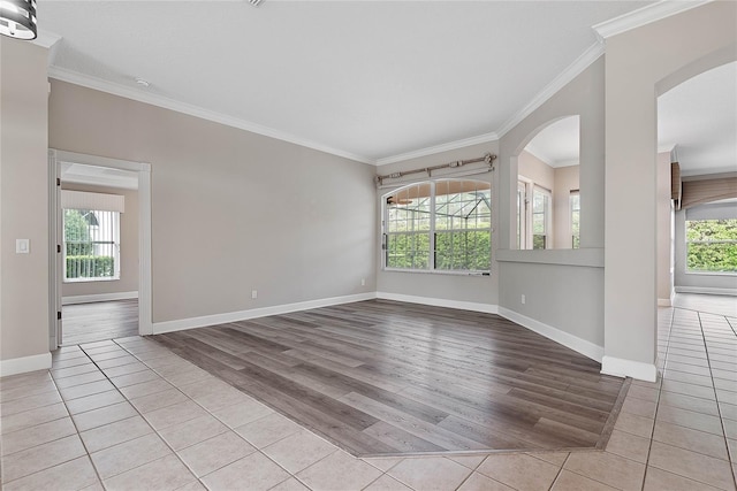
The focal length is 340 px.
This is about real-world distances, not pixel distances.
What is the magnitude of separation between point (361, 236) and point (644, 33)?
505cm

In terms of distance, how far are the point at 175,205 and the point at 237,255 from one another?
1.06 metres

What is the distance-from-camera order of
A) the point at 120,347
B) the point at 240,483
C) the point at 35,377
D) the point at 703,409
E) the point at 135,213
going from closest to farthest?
1. the point at 240,483
2. the point at 703,409
3. the point at 35,377
4. the point at 120,347
5. the point at 135,213

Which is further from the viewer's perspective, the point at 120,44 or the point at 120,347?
the point at 120,347

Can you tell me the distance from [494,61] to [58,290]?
511 cm

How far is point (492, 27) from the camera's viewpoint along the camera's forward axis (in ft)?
9.18

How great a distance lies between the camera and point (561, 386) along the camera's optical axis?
259cm

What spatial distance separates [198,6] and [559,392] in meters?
3.97

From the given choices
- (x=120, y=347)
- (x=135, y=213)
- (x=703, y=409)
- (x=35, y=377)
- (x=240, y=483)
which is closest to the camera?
(x=240, y=483)

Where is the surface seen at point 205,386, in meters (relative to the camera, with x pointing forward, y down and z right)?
(2.60, 1.09, -1.26)

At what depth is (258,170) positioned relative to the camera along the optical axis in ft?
17.0

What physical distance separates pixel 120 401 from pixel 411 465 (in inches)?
81.1

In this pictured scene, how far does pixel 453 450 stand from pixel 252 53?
357 cm

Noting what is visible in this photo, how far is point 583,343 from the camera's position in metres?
3.37

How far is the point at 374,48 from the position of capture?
3.10 m

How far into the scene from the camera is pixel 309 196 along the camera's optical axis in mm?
5906

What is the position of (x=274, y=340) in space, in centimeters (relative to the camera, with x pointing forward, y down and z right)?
(388, 110, -108)

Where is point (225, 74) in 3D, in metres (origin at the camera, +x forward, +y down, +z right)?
(3.58, -1.82, -1.52)

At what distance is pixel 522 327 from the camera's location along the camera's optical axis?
4516 mm

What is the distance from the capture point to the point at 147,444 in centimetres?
183

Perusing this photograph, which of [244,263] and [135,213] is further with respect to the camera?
[135,213]

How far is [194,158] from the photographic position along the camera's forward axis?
450cm

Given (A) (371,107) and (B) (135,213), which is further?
(B) (135,213)
